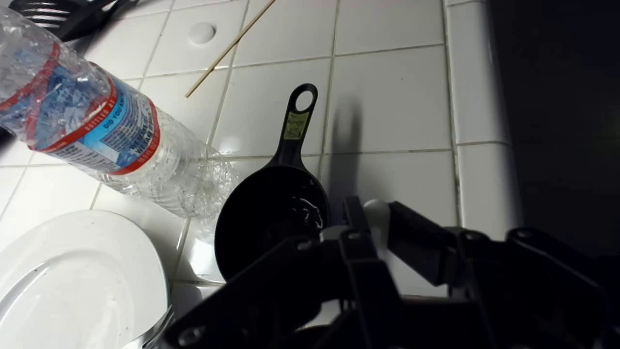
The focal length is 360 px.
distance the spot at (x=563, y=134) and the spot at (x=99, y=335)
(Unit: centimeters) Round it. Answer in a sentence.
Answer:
The direct distance between the spot at (x=563, y=134) and the spot at (x=99, y=335) works out to 138 centimeters.
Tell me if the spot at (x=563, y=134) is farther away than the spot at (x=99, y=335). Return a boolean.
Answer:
true
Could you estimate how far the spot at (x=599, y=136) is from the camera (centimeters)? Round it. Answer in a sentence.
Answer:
The distance between the lens and the spot at (x=599, y=136) is 115 centimeters.
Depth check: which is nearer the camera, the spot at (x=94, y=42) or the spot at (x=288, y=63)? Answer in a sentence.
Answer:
Weighing the spot at (x=94, y=42) against the spot at (x=288, y=63) for camera distance, the nearer is the spot at (x=288, y=63).
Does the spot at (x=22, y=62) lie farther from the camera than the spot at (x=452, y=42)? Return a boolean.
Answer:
false
